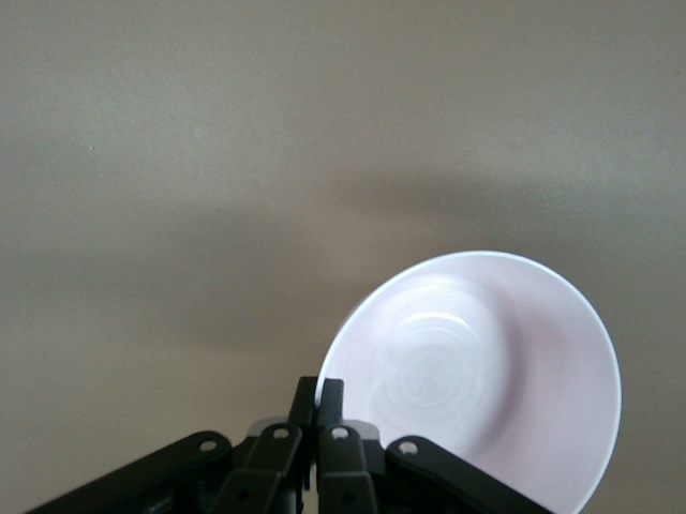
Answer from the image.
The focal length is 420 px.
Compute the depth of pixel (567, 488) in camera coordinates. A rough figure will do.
About 16 cm

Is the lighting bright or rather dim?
Rather dim

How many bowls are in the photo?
One

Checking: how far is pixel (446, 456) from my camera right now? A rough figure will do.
About 11 cm

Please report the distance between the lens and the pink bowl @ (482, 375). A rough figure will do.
About 20 cm

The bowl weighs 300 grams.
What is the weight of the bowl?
300 grams

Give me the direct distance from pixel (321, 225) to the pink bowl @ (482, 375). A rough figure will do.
About 19 cm

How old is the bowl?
Can't tell from the photo

